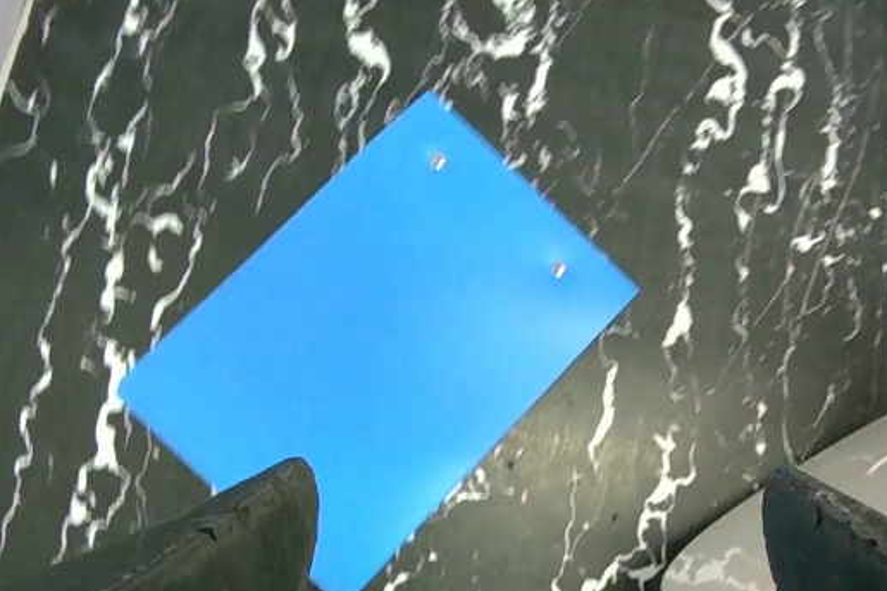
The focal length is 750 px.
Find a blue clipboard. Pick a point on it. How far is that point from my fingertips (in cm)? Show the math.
Where the fingertips would meet: at (538, 478), depth ≈ 14.9 cm
Blue clipboard: at (388, 335), depth ≈ 39.7 cm
Ahead = object depth − fingertip depth = 39.7 − 14.9 = 24.8 cm
Right of the fingertips ≈ -8.4 cm
Down from the fingertips ≈ -4.7 cm
Total distance = √(ahead² + right² + down²) = √(24.8² + (-8.4)² + (-4.7)²) = 26.6 cm
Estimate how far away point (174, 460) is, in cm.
37.3
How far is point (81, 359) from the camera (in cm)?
37.4
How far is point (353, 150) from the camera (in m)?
0.42
